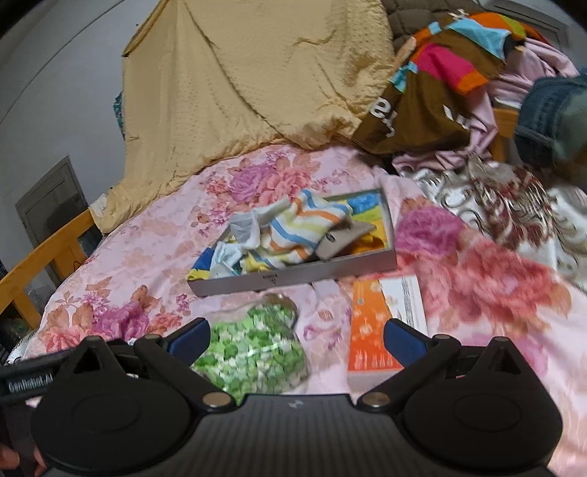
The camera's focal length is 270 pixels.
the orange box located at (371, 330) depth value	25.3 centimetres
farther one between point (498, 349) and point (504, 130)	Point (504, 130)
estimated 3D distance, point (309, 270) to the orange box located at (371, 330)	14.7 centimetres
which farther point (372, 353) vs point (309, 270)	Point (309, 270)
